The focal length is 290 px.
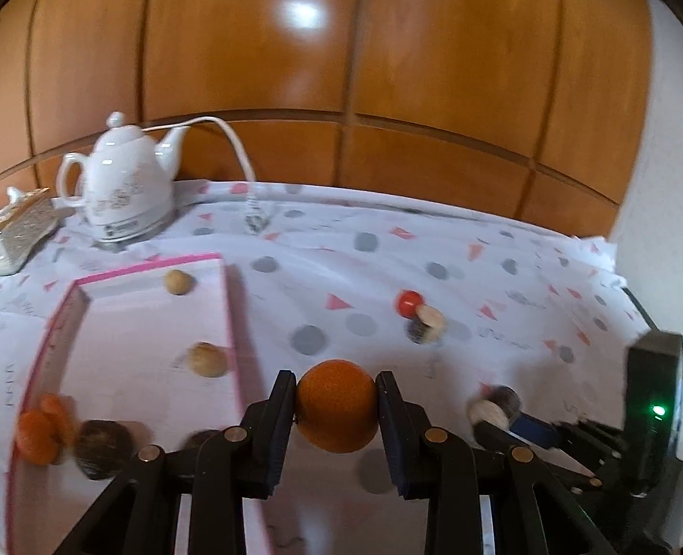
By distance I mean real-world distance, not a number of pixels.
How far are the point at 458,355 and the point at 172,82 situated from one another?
59.1 cm

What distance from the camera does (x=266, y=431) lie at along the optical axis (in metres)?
0.076

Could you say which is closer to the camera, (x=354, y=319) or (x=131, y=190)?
(x=354, y=319)

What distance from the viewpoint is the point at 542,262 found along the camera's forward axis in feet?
1.337

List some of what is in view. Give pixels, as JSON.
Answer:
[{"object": "pink tray", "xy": [237, 349]}]

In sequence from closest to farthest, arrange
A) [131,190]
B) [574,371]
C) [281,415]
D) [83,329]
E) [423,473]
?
1. [423,473]
2. [281,415]
3. [83,329]
4. [574,371]
5. [131,190]

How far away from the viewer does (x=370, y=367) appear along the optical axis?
230 mm

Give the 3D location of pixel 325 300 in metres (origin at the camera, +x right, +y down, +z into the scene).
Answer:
(-0.016, 0.023, 0.293)

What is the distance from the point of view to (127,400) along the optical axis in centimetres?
16.3

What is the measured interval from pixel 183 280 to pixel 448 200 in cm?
47.4

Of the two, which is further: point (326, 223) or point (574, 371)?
point (326, 223)

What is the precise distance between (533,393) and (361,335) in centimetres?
18.2

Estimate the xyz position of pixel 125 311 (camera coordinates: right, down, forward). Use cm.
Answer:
(-21.9, 3.0, 23.7)

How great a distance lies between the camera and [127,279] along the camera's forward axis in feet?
0.831

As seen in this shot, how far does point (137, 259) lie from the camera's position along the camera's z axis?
309 millimetres

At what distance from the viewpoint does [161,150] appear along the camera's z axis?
0.339 meters

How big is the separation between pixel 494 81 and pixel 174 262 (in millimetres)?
571

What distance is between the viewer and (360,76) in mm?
395
